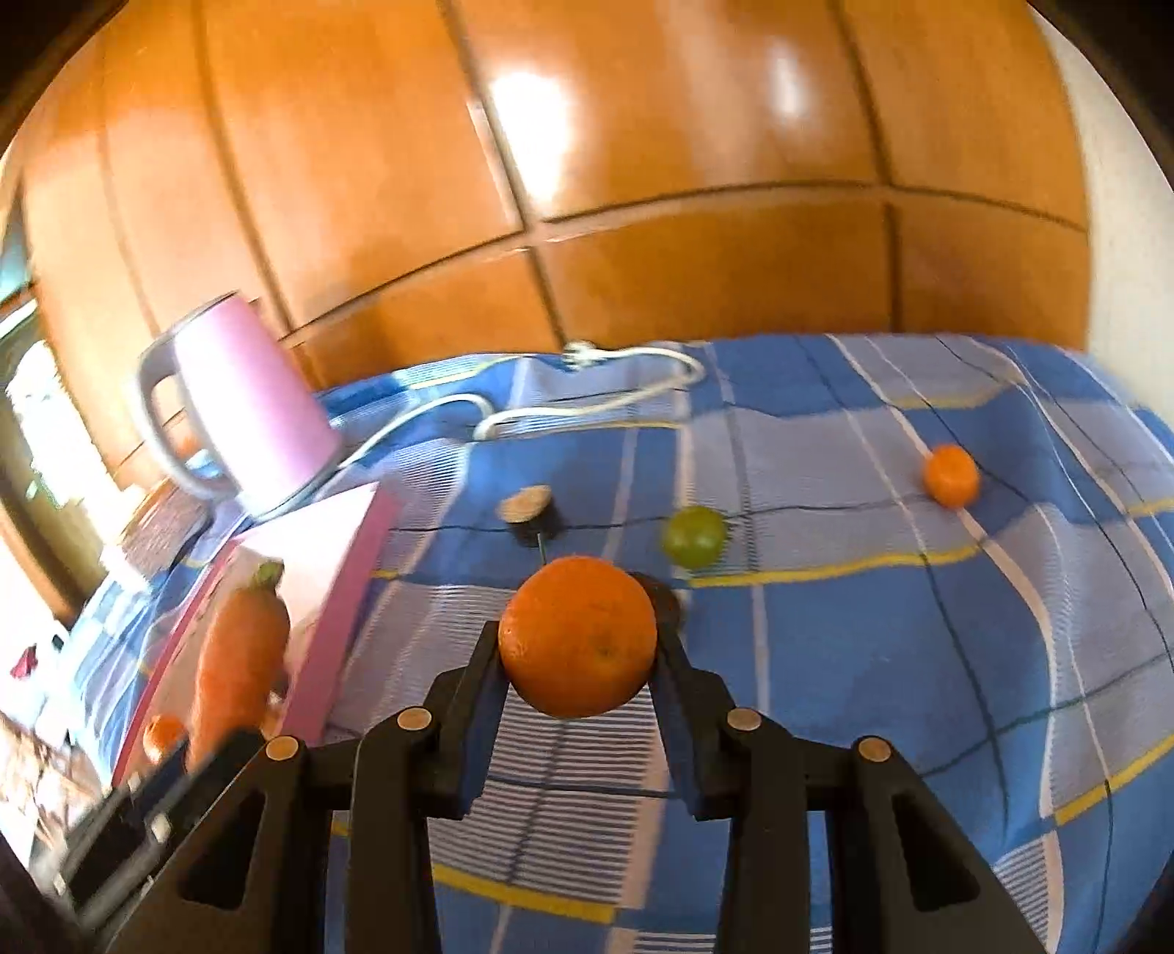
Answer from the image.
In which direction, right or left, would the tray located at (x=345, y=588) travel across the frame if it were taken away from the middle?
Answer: left
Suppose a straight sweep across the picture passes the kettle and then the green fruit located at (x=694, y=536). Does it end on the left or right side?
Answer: right
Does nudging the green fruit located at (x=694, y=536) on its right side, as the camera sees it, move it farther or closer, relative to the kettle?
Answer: closer
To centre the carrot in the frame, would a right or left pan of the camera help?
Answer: left
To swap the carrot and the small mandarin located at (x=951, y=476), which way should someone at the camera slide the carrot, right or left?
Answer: right
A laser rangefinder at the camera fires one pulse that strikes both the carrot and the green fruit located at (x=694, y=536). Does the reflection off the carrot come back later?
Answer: no
